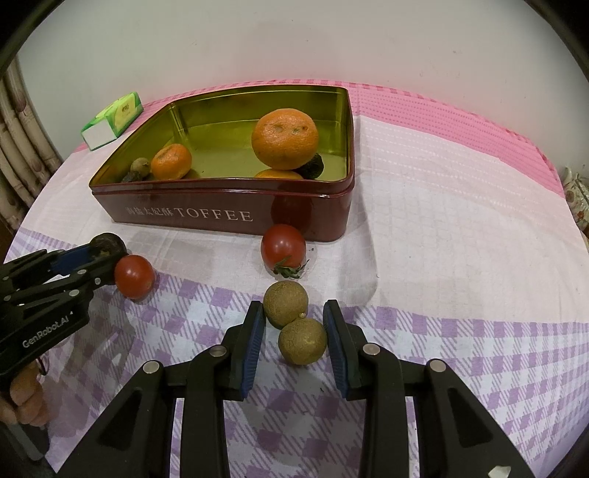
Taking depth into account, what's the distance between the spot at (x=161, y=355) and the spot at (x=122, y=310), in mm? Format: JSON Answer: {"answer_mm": 53}
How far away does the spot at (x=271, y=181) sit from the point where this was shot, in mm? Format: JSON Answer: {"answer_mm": 115}
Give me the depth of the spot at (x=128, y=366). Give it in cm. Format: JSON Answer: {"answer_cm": 11.0}
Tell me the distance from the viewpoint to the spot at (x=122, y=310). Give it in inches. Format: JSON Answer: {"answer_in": 5.2}
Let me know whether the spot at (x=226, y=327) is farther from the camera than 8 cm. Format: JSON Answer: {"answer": true}
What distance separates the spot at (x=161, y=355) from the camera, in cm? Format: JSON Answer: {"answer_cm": 11.6}
